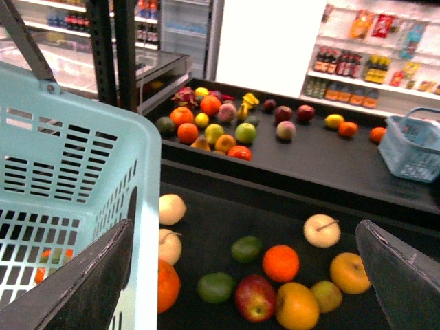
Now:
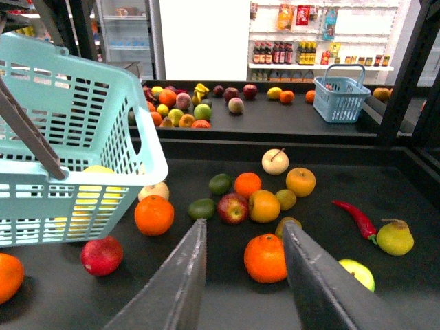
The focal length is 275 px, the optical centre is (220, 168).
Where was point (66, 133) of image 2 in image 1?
[53, 185]
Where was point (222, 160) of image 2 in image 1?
[256, 207]
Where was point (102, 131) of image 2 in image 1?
[103, 188]
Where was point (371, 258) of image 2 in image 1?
out of view
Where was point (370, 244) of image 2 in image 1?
out of view
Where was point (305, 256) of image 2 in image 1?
on the gripper
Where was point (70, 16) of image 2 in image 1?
[111, 6]
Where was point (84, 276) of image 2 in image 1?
out of view
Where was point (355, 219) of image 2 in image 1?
out of view
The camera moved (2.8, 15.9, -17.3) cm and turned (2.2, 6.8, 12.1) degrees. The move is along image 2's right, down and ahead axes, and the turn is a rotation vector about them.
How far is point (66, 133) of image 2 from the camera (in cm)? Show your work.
Match in image 1: (53, 185)
Lens distortion: small
With the camera's turn undone = (53, 185) rotated by (-2.2, -6.8, -12.1) degrees = (13, 239)
Parallax in y = 239 - 133 = 106 px
Pixels from centre = 239 - 168 = 71 px
Depth = (focal length * move down - pixels from centre * move ahead) / parallax = (275 * 15.9 - 71 * (-17.3)) / 106 = (4372.5 - (-1228.3)) / 106 = 5600.8 / 106 = 52.8 cm
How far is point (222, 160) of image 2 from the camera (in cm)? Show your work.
Match in image 1: (256, 207)
Lens distortion: small
With the camera's turn undone = (256, 207) rotated by (-2.2, -6.8, -12.1) degrees = (232, 212)
Parallax in y = 212 - 160 = 52 px
Pixels from centre = 212 - 168 = 44 px
Depth = (focal length * move down - pixels from centre * move ahead) / parallax = (275 * 15.9 - 44 * (-17.3)) / 52 = (4372.5 - (-761.2)) / 52 = 5133.7 / 52 = 98.7 cm
